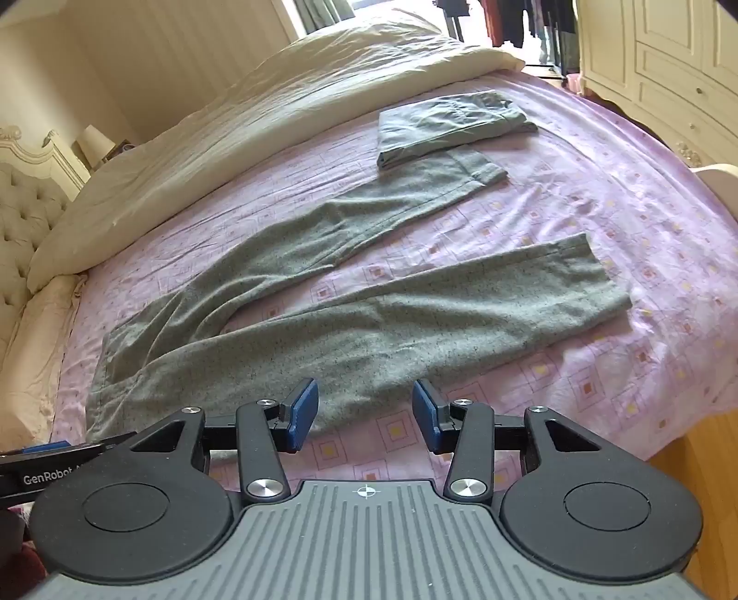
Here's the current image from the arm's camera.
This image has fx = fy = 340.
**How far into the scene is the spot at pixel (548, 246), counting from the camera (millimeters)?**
383

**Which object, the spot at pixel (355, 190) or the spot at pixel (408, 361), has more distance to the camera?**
spot at pixel (355, 190)

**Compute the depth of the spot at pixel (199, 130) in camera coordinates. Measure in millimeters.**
1082

